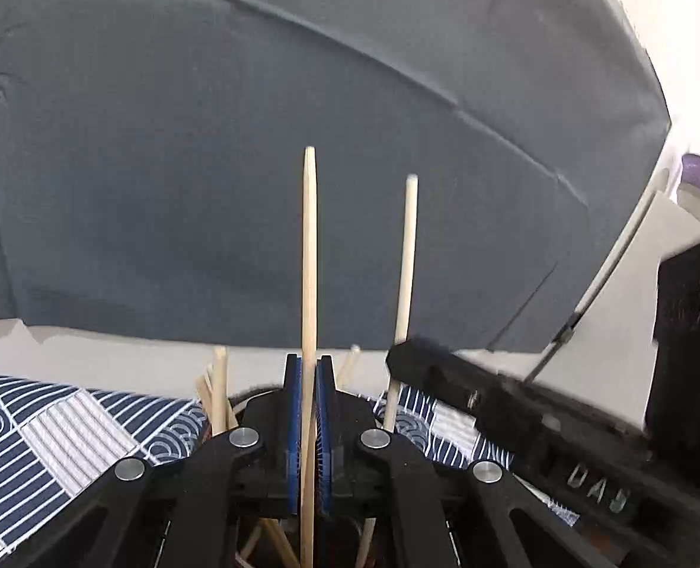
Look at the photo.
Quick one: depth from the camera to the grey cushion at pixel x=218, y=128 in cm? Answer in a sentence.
From the lens, the grey cushion at pixel x=218, y=128 is about 22.8 cm away.
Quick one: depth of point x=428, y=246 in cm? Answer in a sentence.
From the lens, point x=428, y=246 is about 38.8 cm away.
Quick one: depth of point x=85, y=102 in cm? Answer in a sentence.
From the lens, point x=85, y=102 is about 17.3 cm away.
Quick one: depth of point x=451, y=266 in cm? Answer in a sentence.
From the lens, point x=451, y=266 is about 42.8 cm away.
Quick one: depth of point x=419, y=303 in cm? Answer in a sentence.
From the lens, point x=419, y=303 is about 44.9 cm away.
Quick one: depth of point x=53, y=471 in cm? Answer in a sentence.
From the lens, point x=53, y=471 is about 17.4 cm away.
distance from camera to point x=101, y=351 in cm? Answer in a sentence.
Point x=101, y=351 has a depth from the camera of 29.9 cm.
